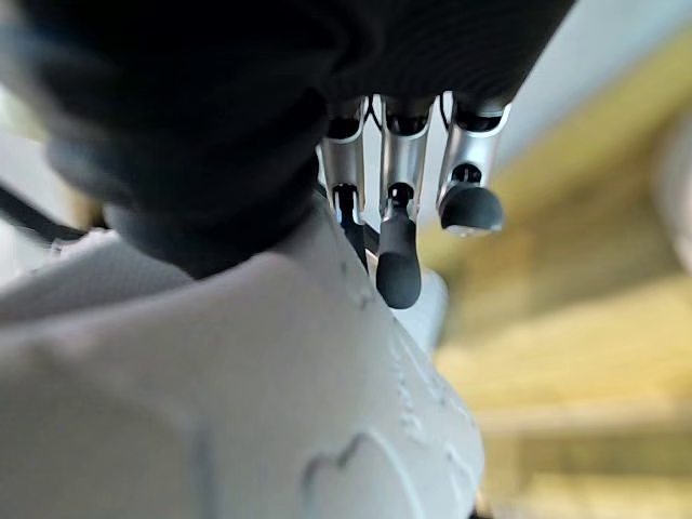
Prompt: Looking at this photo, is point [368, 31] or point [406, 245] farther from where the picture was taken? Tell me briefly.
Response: I'd go with point [406, 245].

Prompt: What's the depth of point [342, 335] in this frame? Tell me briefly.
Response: Point [342, 335] sits about 6.9 centimetres away.

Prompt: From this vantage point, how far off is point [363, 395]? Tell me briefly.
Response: Looks like 6.8 centimetres.

